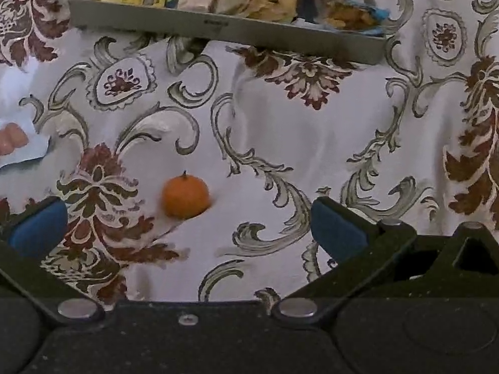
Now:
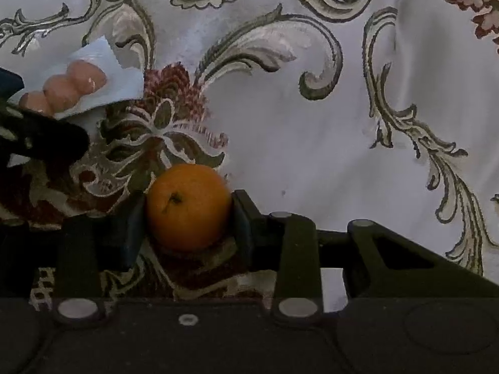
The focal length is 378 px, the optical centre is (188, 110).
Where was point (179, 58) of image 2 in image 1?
[103, 140]
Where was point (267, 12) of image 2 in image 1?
[151, 107]
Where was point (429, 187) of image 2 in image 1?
[266, 188]
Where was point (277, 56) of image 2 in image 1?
[160, 132]
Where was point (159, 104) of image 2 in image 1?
[94, 168]
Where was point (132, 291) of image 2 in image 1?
[95, 268]
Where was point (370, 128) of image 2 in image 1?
[224, 166]
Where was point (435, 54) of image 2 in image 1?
[261, 115]
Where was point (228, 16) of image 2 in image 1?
[129, 112]
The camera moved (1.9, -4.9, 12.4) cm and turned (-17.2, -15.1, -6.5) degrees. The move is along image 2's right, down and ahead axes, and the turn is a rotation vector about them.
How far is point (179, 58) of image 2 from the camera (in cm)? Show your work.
Match in image 1: (103, 140)
Lens distortion: small
Corrected for the turn = (103, 140) rotated by (17.2, 15.1, 6.5) degrees = (207, 21)
Parallax in y = 21 - 58 = -37 px
Pixels from centre = 21 - 110 = -89 px
Depth = (focal length × move down - pixels from centre × move ahead) / parallax = (378 × (-4.9) - (-89) × 12.4) / (-37) = (-1852.2 - (-1103.6)) / (-37) = -748.6 / (-37) = 20.2 cm
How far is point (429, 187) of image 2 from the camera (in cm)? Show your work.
Match in image 1: (266, 188)
Lens distortion: too large to triangulate
Depth by eye ≈ 15.7 cm
